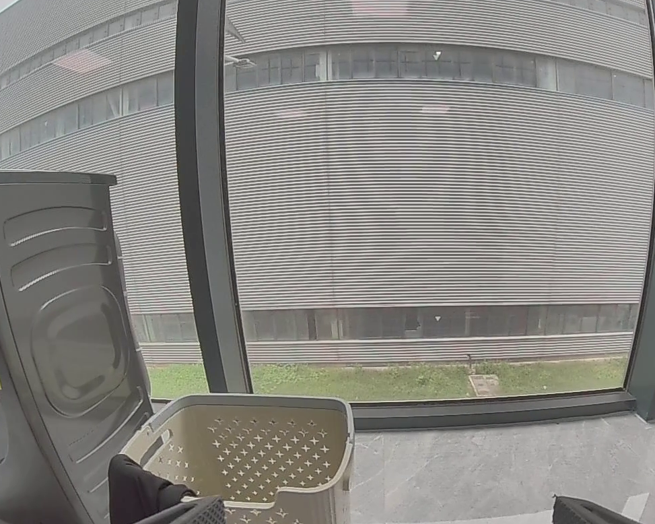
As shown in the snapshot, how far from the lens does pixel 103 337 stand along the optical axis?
762 mm

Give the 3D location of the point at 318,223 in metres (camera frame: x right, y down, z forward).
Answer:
(-0.027, -0.115, 1.049)

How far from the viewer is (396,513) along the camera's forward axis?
686 mm

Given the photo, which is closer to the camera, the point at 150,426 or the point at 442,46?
the point at 150,426

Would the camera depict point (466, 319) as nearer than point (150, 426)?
No

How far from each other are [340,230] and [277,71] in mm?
504

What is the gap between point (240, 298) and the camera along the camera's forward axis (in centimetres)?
111.6

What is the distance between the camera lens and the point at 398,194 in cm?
100.7

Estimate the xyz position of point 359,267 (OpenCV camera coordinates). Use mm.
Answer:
(96, 16, 1053)

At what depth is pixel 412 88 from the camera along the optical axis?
0.95 meters

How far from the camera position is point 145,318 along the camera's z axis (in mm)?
1157

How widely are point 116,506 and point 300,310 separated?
0.75 meters

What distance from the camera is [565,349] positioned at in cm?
100.6

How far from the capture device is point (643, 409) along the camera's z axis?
2.823 ft

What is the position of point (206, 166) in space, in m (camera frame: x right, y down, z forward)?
(-0.338, -0.270, 0.971)

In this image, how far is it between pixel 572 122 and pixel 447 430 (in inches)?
41.99

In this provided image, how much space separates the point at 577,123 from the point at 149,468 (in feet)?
4.62

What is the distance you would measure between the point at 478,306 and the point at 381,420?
0.49m

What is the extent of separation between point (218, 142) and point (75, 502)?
38.78 inches

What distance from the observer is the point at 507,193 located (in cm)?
96.4

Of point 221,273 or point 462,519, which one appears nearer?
point 462,519
